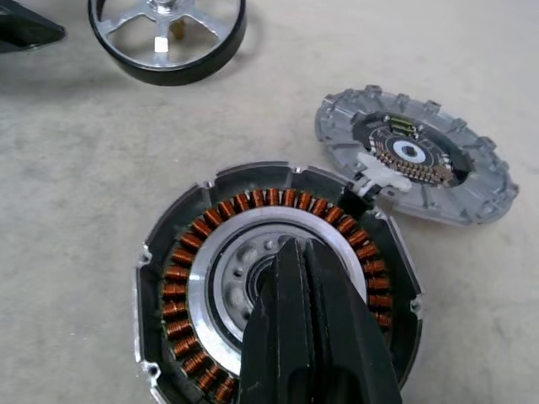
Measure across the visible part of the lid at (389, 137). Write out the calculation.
True span ~ 9.1 cm
Opposite edges: (327, 96), (503, 214)
Apparent span = sqrt((503 - 327)**2 + (214 - 96)**2) = 212 px
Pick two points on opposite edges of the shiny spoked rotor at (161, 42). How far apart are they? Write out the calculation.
True span ~ 7.4 cm
Opposite edges: (100, 42), (241, 42)
Apparent span = 241 - 100 = 141 px
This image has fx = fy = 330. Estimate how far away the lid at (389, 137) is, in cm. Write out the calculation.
Depth = focal length * true span / apparent span = 330 * 9.1 / 212 = 14.2 cm
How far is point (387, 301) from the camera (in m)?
0.111
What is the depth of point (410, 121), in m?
0.169
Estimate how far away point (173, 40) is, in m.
0.199
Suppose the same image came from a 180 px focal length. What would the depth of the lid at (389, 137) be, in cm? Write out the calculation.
Depth = focal length * true span / apparent span = 180 * 9.1 / 212 = 7.7 cm
